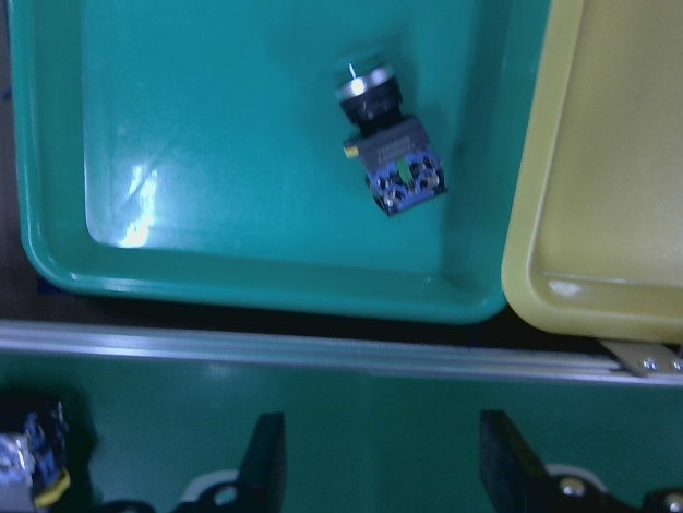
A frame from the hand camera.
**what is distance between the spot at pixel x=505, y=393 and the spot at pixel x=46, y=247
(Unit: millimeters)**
Estimated: 234mm.

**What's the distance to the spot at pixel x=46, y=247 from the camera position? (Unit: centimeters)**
That's 25.7cm.

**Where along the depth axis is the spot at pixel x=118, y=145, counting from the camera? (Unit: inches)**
Depth: 10.4in.

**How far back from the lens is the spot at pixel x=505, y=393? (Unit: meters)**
That's 0.226m.

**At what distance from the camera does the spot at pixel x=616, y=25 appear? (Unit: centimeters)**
Looks like 24.9cm.

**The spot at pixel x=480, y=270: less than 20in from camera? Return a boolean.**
true

